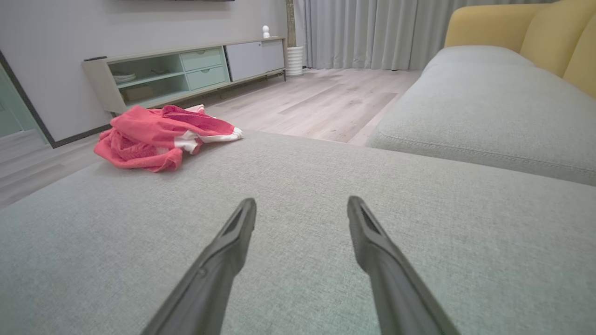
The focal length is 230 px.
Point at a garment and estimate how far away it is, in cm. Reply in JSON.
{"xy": [158, 137], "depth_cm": 34.0}
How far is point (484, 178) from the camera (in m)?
0.270
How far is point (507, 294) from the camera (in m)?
0.147
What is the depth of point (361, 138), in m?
1.303
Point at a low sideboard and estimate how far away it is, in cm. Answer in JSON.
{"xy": [186, 75], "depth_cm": 189.7}
